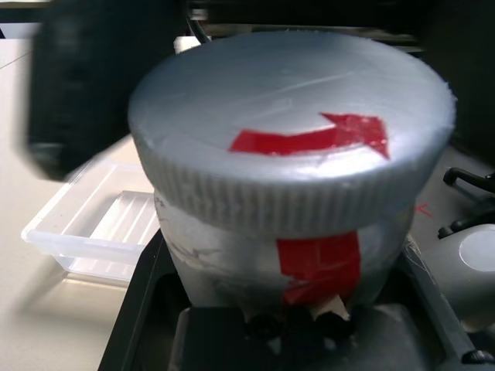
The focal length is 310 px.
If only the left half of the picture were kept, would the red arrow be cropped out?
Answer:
yes
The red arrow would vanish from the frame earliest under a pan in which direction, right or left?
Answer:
left
